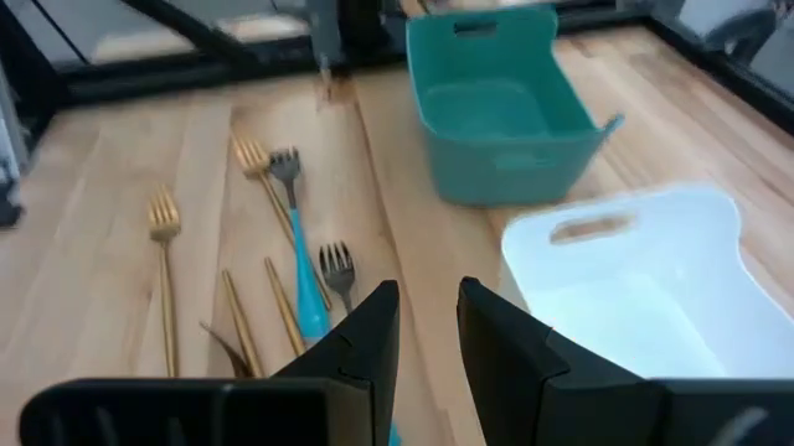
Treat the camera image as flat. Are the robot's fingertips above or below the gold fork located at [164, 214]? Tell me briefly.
The robot's fingertips appear below the gold fork located at [164, 214] in the camera image.
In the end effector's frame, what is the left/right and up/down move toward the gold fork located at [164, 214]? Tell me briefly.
The gripper should go 207 millimeters left and 55 millimeters down.
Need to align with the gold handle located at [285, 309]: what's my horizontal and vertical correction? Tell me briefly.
About 87 millimeters left and 97 millimeters down.
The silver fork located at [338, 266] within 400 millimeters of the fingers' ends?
Yep
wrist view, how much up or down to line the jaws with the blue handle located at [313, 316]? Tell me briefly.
Target offset 98 millimeters down.
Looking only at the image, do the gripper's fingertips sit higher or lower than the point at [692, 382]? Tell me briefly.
In the image, the gripper's fingertips appear higher than the point at [692, 382].
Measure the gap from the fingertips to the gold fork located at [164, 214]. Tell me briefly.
Something like 311 millimeters.
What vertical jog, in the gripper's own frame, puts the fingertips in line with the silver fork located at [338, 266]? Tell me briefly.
Go 72 millimeters down.
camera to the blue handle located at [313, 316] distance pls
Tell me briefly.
Roughly 272 millimeters.
